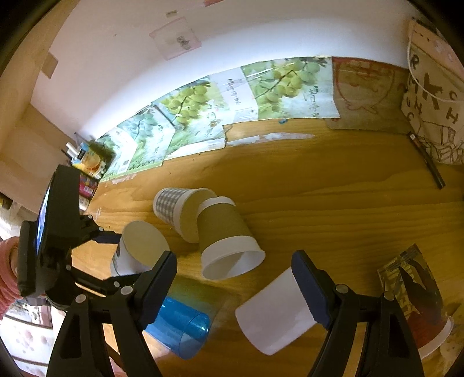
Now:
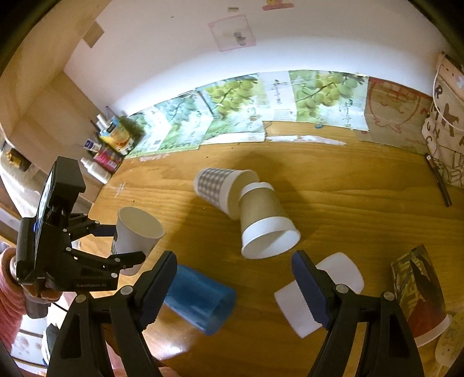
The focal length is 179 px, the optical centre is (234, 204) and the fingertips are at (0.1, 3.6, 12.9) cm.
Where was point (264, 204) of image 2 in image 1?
[222, 222]
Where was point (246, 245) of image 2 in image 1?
[205, 268]
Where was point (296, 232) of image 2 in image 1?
[259, 251]
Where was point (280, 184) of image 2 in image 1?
[244, 193]
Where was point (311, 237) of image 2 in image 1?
[282, 249]
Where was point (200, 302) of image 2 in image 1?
[173, 323]
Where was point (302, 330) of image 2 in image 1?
[271, 348]
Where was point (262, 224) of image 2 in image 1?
[219, 246]
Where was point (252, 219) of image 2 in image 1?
[209, 240]
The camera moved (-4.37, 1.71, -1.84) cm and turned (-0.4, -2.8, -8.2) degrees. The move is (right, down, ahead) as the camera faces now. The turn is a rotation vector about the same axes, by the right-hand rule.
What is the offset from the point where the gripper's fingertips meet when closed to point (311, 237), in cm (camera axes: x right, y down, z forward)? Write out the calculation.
In image 1: (282, 249)
Lens distortion: too large to triangulate
Depth by eye: about 22.0 cm
Right of the camera: about 10.2 cm
Down from the camera: about 4.3 cm
From the fingertips = (right, down, depth) - fingertips = (10.2, 4.3, 22.0) - (0.1, 3.6, 12.9) = (10.1, 0.7, 9.1) cm
Would the fingertips close on that exact spot? no
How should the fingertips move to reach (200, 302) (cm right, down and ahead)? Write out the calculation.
In image 1: (173, 323)
Lens distortion: too large to triangulate
Depth by eye: about 17.6 cm
Right of the camera: about -3.9 cm
Down from the camera: about 10.9 cm
From the fingertips = (right, down, depth) - fingertips = (-3.9, 10.9, 17.6) - (0.1, 3.6, 12.9) = (-4.0, 7.3, 4.7) cm
Would the fingertips close on that exact spot? no
